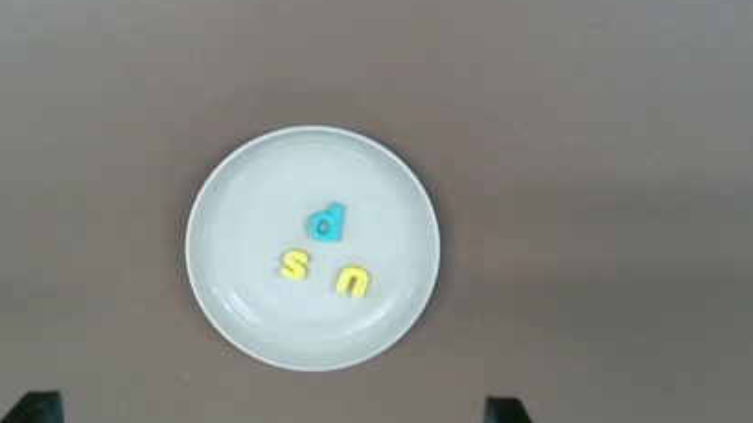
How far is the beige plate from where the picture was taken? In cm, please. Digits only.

57.8

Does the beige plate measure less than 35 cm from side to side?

Yes.

